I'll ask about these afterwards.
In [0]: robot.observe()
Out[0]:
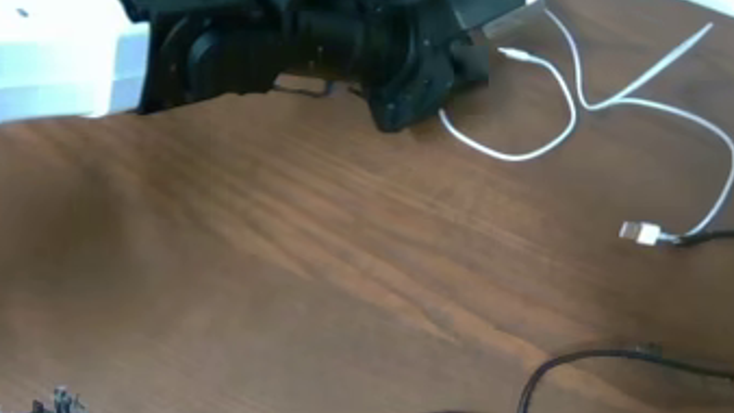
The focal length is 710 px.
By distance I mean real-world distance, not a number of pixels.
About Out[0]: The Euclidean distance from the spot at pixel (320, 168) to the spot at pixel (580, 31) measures 242 millimetres.
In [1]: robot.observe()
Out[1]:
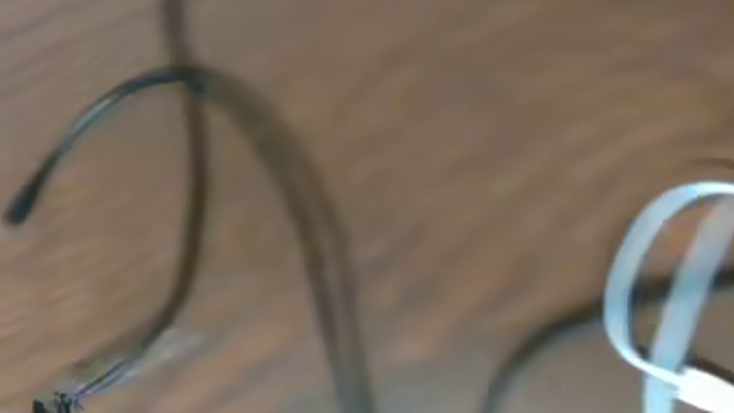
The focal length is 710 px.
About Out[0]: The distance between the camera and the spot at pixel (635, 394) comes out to 433 millimetres.
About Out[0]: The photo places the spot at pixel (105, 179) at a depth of 511 millimetres.
